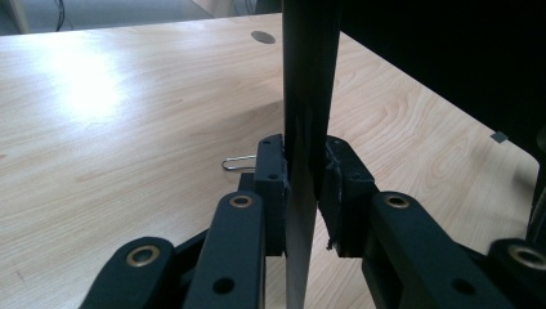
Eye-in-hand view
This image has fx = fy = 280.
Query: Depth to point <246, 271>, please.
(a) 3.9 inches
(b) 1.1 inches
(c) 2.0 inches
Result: c
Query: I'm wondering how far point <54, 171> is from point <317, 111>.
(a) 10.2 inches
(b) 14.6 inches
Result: a
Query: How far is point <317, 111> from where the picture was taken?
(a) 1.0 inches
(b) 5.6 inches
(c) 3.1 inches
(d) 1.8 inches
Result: c
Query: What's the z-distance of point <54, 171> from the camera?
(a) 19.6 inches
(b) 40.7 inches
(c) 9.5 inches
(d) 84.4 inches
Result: c
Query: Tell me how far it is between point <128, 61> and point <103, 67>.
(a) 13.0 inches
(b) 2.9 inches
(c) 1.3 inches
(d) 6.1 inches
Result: c
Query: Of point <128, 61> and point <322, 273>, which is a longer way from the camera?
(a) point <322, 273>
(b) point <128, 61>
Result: b
